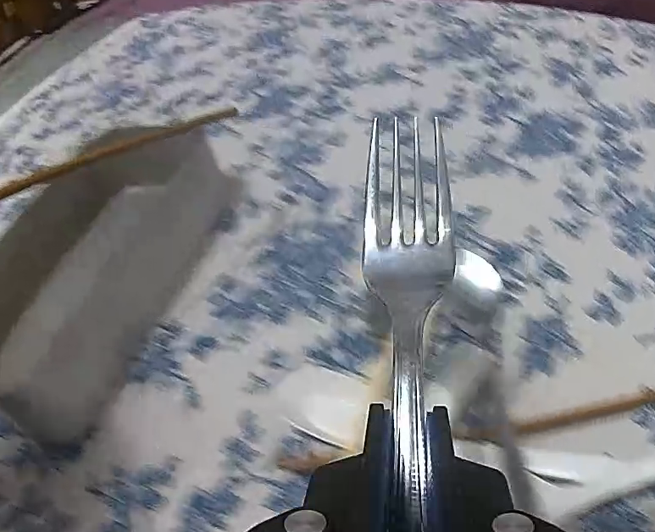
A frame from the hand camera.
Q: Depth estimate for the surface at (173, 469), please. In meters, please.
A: 0.224 m
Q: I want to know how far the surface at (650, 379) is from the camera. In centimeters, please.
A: 20.0 cm
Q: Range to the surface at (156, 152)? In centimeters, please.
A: 36.0 cm
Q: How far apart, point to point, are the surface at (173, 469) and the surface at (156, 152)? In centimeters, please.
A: 22.8 cm
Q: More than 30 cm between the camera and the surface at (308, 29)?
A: yes
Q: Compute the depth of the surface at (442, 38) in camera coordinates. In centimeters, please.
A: 48.1 cm
